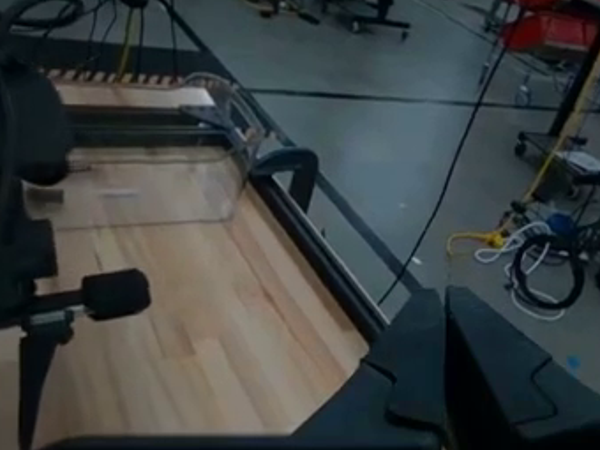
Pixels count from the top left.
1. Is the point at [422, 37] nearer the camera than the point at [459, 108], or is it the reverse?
point at [459, 108]
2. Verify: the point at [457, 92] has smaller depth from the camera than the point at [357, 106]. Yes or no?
no
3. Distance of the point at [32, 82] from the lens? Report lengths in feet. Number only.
1.1
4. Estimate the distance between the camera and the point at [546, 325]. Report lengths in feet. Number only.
6.6
